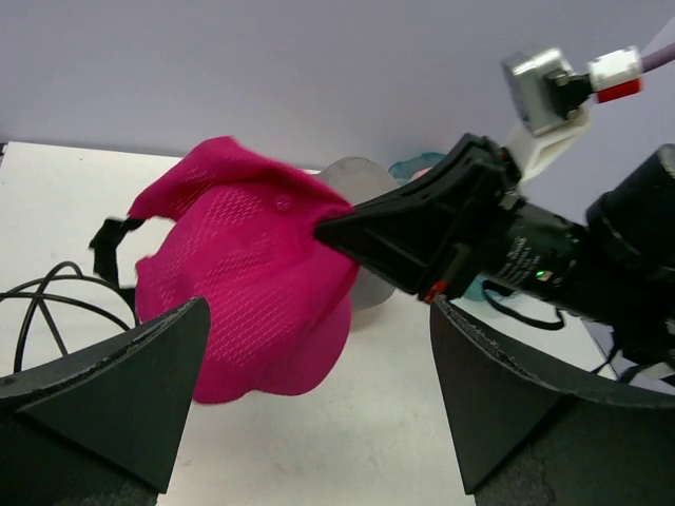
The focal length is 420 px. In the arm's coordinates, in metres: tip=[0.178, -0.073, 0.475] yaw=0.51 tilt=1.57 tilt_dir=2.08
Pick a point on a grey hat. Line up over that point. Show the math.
Grey hat: at (360, 179)
Spot straight below the gripper: (211, 503)
Gap right in the picture: about 0.108 m
Gap up in the picture: about 0.363 m
Picture right, in the arm's axes = (cos(yaw), sin(yaw)) = (cos(0.51), sin(0.51)) = (0.873, 0.488)
Picture up, in the arm's axes = (-sin(yaw), cos(yaw)) = (-0.488, 0.873)
Move = gap right * picture right + gap up * picture up = 0.108 * (0.873, 0.488) + 0.363 * (-0.488, 0.873) = (-0.083, 0.370) m
Target = tip + move = (0.178, -0.073) + (-0.083, 0.370) = (0.095, 0.297) m
Length of the move = sqrt((-0.083)^2 + 0.370^2) = 0.379 m
Lined up before moving (within 0.02 m)? 0.379 >= 0.02, so no
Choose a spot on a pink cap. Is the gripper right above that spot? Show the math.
Pink cap: at (243, 250)
Spot straight below the gripper: (211, 503)
Gap right in the picture: about -0.029 m (as if seen from straight overhead; perspective puts the point's pixel right of the landing spot)
Gap up in the picture: about 0.084 m
Picture right, in the arm's axes = (cos(yaw), sin(yaw)) = (cos(0.51), sin(0.51)) = (0.873, 0.488)
Picture up, in the arm's axes = (-sin(yaw), cos(yaw)) = (-0.488, 0.873)
Move = gap right * picture right + gap up * picture up = -0.029 * (0.873, 0.488) + 0.084 * (-0.488, 0.873) = (-0.066, 0.059) m
Target = tip + move = (0.178, -0.073) + (-0.066, 0.059) = (0.112, -0.014) m
Length of the move = sqrt((-0.066)^2 + 0.059^2) = 0.089 m
Lined up (within 0.02 m)? 0.089 >= 0.02, so no
